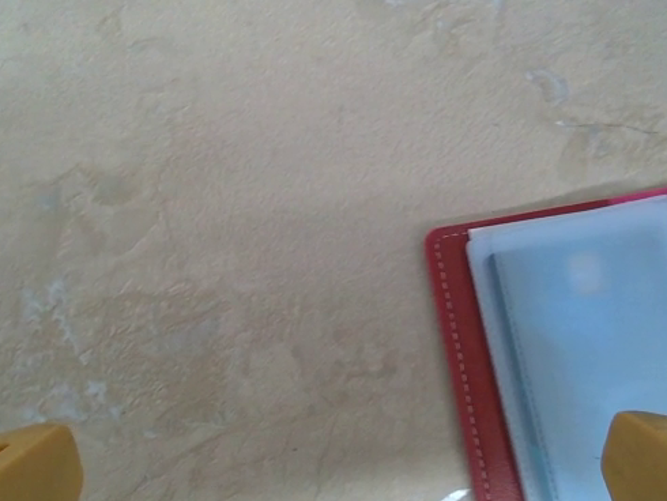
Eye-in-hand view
### need to line the fingers up with the card holder @ x=618, y=308, which way, left or right?
right

### depth from camera for the card holder @ x=618, y=308
No need to be exact.
15 centimetres

